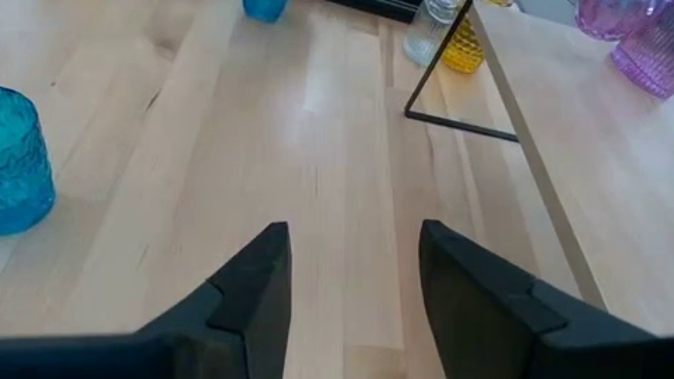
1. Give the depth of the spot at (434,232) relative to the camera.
About 3.8 in from the camera.
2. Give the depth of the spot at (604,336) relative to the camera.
About 2.4 in from the camera.
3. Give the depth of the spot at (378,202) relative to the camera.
About 16.7 in from the camera.
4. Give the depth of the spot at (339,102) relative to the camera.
About 19.7 in from the camera.
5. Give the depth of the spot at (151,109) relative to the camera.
About 16.1 in from the camera.
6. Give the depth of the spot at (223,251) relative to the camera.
About 13.5 in from the camera.
